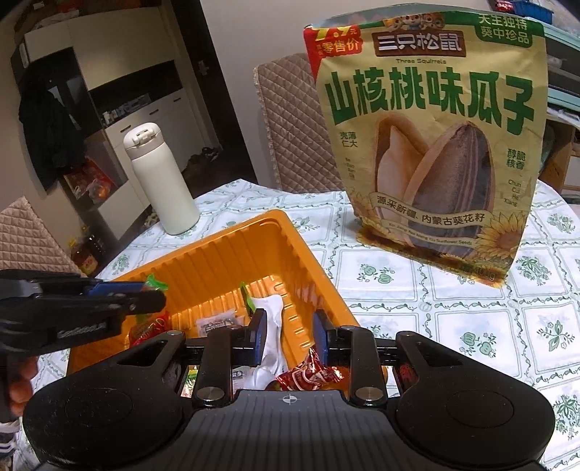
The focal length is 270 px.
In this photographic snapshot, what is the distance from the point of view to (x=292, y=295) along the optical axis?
0.910 feet

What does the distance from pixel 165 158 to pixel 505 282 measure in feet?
1.564

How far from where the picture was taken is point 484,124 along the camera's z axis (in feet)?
0.461

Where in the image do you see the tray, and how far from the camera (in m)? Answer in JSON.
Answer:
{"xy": [218, 236], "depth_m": 0.283}

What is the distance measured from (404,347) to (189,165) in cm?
289.2

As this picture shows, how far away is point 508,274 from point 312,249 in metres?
0.240

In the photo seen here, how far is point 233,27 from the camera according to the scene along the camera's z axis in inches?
32.90

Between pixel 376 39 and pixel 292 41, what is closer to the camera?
pixel 376 39

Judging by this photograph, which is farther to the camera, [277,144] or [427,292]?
[277,144]

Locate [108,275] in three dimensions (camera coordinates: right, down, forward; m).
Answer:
(-0.317, 0.045, 0.395)

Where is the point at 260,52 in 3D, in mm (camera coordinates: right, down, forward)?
(-122, -821, 904)

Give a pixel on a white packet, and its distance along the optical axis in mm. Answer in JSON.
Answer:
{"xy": [274, 315], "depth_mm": 263}

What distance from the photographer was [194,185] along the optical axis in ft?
7.932

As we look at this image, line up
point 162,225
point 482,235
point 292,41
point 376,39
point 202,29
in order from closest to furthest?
point 376,39 → point 482,235 → point 162,225 → point 292,41 → point 202,29

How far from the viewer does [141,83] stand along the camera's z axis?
1893 millimetres

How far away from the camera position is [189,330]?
0.914 ft

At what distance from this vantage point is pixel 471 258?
23.1 centimetres

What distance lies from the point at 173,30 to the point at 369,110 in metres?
3.135

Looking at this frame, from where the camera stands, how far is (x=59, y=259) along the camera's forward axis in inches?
26.94
